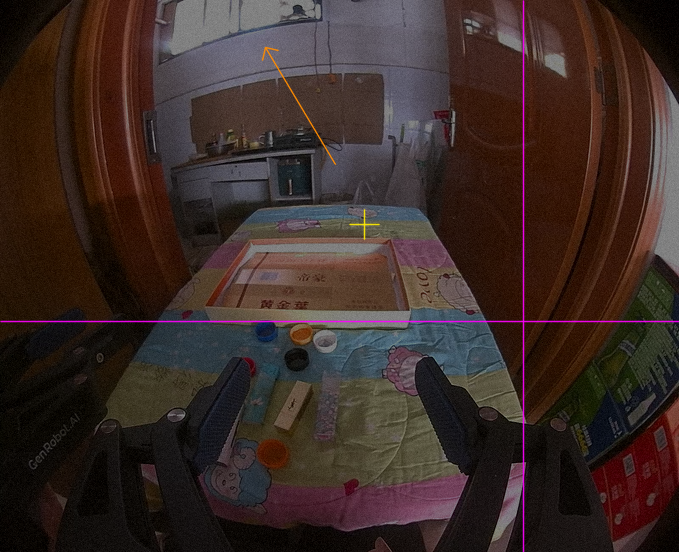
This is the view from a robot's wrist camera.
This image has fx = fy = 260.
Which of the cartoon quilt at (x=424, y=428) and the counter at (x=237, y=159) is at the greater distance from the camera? The counter lies farther out.
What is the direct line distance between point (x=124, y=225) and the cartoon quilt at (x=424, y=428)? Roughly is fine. roughly 494 mm
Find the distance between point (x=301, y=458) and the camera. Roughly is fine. Around 216 mm.
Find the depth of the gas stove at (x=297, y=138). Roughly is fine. Close to 1561 mm.
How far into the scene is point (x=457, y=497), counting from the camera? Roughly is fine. About 169 mm from the camera.
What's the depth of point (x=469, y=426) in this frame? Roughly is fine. The camera is 66 mm from point (x=469, y=426).
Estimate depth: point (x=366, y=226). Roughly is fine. About 661 mm.
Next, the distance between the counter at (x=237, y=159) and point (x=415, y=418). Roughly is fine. Around 1917 mm.
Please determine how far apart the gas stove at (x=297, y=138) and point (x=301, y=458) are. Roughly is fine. It's about 1817 mm.
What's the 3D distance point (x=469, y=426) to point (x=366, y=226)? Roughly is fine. Approximately 631 mm.
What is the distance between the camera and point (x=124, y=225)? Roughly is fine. Depth: 303 mm.
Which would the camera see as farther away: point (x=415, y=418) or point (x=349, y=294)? Point (x=349, y=294) is farther.
